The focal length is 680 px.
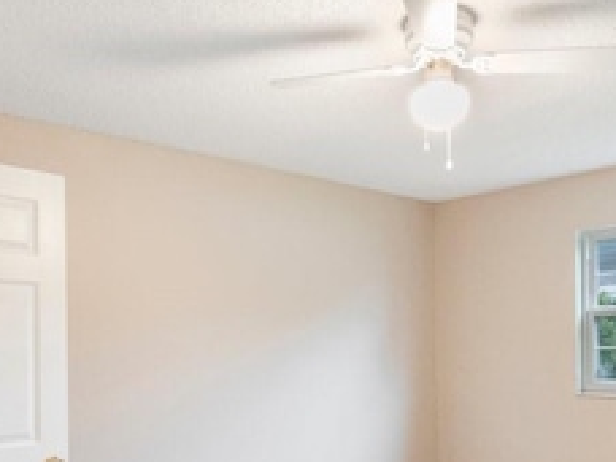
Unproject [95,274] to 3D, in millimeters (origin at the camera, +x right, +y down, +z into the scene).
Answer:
(-945, 219, 3101)

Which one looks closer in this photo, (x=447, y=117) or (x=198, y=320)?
(x=447, y=117)

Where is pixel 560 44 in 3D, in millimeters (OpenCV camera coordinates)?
(814, -571, 2289)

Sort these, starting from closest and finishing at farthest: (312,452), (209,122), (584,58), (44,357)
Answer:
(584,58) < (44,357) < (209,122) < (312,452)

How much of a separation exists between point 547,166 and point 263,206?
1530 mm

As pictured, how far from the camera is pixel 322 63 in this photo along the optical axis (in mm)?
2431

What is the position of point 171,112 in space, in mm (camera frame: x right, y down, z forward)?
(-550, -454, 2931)

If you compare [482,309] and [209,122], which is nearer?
[209,122]

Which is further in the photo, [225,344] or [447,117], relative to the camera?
[225,344]

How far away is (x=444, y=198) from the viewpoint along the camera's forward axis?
4510mm

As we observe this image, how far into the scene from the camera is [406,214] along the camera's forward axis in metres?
4.49

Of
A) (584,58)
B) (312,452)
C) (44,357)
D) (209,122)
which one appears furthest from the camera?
(312,452)

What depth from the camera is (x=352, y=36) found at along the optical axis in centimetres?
223

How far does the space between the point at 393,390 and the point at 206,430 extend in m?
1.37

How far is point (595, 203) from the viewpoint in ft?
12.4

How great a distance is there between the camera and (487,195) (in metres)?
4.34

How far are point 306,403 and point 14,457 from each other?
1.74 meters

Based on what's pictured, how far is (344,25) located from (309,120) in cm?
86

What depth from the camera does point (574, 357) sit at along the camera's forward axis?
374 cm

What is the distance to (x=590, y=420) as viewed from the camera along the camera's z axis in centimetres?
361

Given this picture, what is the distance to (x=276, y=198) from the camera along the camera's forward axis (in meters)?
3.84

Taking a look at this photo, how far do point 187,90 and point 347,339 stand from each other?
1896 mm

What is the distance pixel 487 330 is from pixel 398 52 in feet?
7.74
